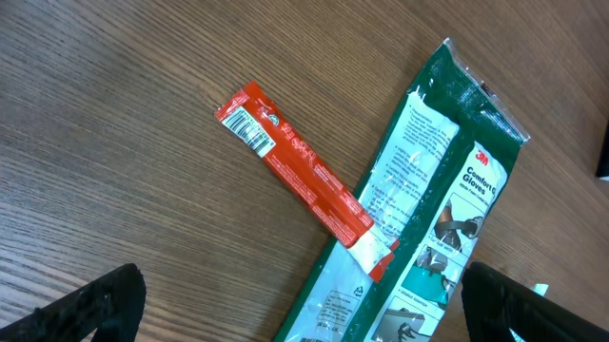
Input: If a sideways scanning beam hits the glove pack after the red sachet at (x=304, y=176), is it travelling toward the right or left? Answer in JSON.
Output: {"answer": "right"}
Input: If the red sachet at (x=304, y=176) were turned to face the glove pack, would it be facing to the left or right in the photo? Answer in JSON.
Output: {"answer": "right"}
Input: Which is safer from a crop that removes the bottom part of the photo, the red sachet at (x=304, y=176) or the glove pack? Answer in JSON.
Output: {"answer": "the red sachet"}
